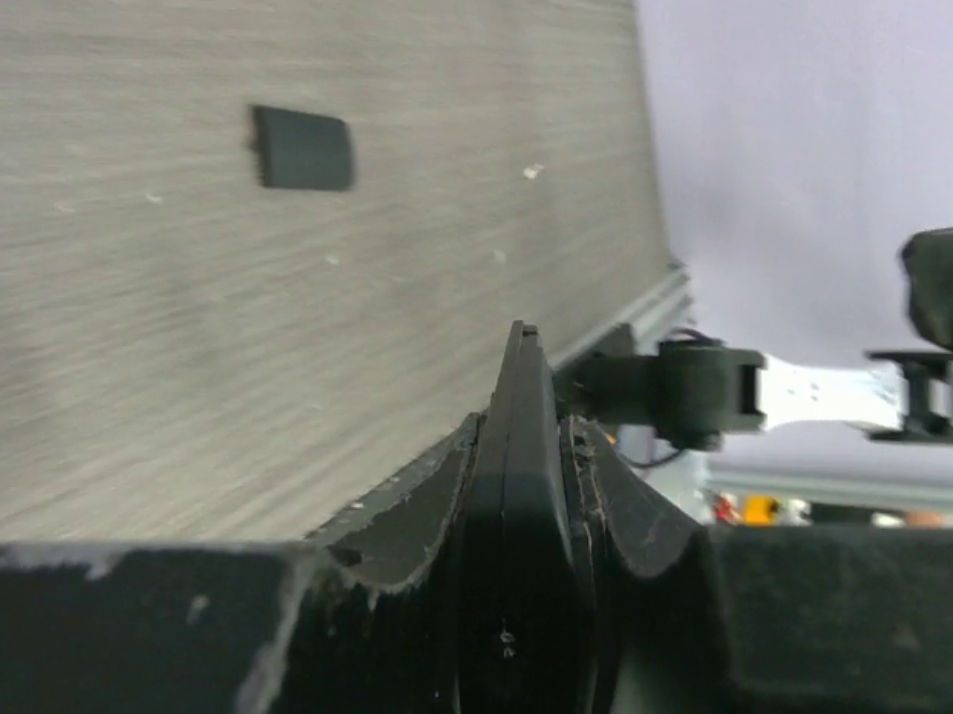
**Not the length, the width: how wide is the small black cover at pixel (301,140)?**
38 mm

